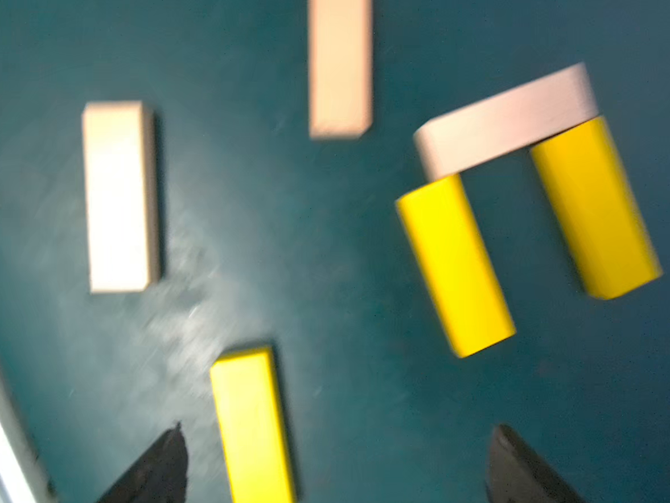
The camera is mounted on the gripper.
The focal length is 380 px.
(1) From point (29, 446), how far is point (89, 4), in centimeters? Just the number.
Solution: 23.8
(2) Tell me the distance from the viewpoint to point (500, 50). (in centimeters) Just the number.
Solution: 22.8
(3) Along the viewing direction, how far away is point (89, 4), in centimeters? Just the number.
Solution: 21.1
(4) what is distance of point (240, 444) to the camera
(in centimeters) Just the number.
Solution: 20.9
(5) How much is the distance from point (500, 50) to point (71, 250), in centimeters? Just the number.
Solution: 27.2
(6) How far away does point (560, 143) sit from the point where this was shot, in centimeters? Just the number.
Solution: 21.6
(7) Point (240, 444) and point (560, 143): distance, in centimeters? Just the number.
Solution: 23.5
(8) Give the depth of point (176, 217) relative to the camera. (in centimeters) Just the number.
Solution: 21.8
